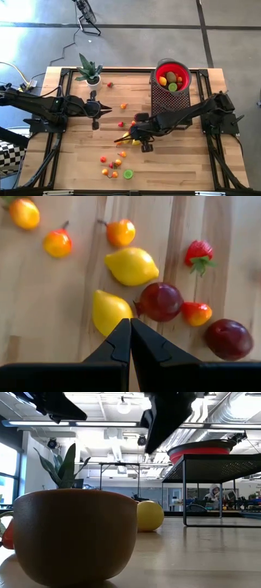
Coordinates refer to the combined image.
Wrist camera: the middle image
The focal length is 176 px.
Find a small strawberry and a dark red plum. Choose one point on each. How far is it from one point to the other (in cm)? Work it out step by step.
Small strawberry: pixel (200, 253), depth ≈ 20.7 cm
Dark red plum: pixel (229, 340), depth ≈ 18.9 cm
Offset in the image plane ≈ 10.0 cm
Depth offset = 20.7 - 18.9 = 1.8 cm
Distance = √(offset in the image plane² + depth offset²) = √(10.0² + 1.8²) = 10.2 cm
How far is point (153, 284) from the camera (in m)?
0.20
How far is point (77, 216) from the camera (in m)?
0.22
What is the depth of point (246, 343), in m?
0.19
